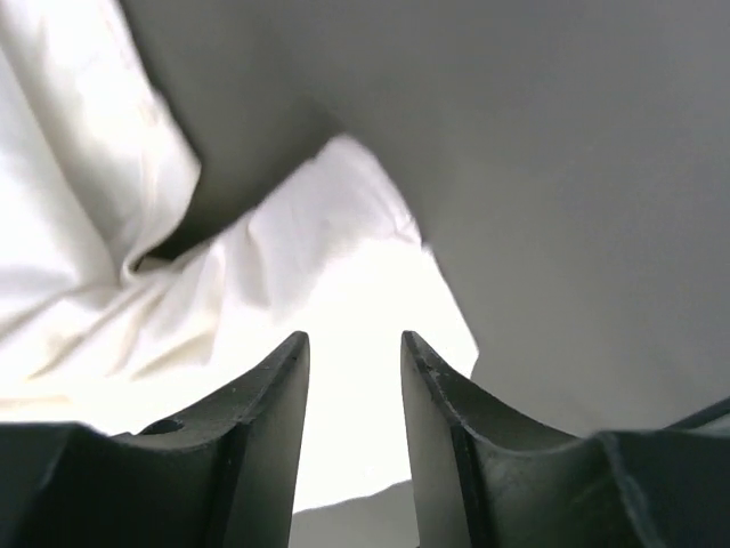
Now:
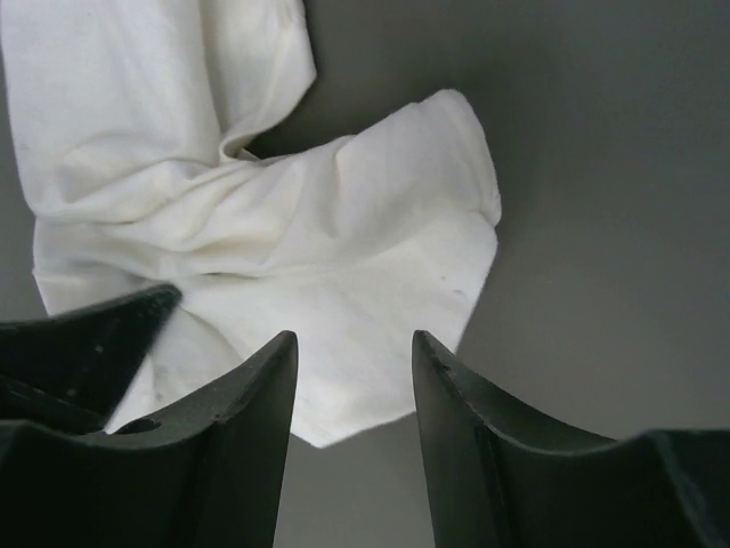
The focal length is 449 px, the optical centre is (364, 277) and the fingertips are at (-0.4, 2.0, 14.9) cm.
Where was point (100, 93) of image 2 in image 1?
out of view
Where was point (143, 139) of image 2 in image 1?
[19, 285]
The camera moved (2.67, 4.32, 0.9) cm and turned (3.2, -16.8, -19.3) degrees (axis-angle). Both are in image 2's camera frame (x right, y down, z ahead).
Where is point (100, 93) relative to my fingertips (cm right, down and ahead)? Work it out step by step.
Match in image 1: out of view, so can't triangulate
Estimated depth ≈ 24.4 cm
Right of the camera ≈ -14.6 cm
Down from the camera ≈ -10.2 cm
From the fingertips = (right, down, depth) − fingertips = (-14.6, -10.2, 24.4) − (-0.4, 2.0, 14.9) = (-14.2, -12.2, 9.5) cm
Is that point where the fingertips would close? no
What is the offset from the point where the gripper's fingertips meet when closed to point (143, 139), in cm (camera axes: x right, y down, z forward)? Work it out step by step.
Match in image 1: (19, 285)
Lens distortion: small
Without the rotation = (19, 285) rotated by (-3.2, 16.8, 19.3) degrees = (202, 230)
Shift in y = 230 − 139 = 91 px
Pixels from centre = 230 − 277 = -47 px
Depth = (focal length × move down − pixels from centre × move ahead) ÷ shift = (449 × 4.32 − (-47) × 0.9) ÷ 91 = (1939.68 − (-42.3)) ÷ 91 = 1981.98 ÷ 91 = 21.8 cm
Right of the camera ≈ -10.9 cm
Down from the camera ≈ -6.8 cm
From the fingertips = (right, down, depth) − fingertips = (-10.9, -6.8, 21.8) − (-0.4, 2.0, 14.9) = (-10.5, -8.8, 6.9) cm
Is that point where the fingertips would close? no
